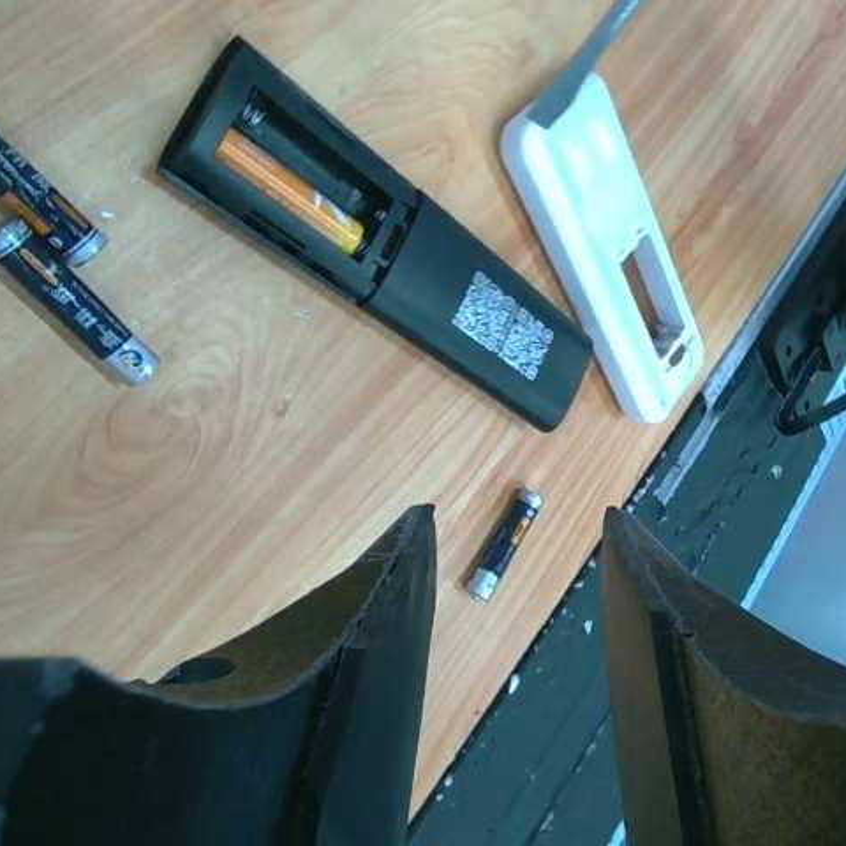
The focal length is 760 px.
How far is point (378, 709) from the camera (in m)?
0.08
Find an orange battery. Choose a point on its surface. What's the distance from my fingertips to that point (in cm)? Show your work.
Where the fingertips would meet: pixel (517, 519), depth ≈ 14.9 cm
Orange battery: pixel (275, 180), depth ≈ 19.0 cm
Ahead = object depth − fingertip depth = 19.0 − 14.9 = 4.1 cm
Right of the fingertips ≈ -6.1 cm
Down from the fingertips ≈ -8.0 cm
Straight-line distance = √(ahead² + right² + down²) = √(4.1² + (-6.1)² + (-8.0)²) = 10.9 cm
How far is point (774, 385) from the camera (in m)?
0.40
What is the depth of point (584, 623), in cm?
32.2
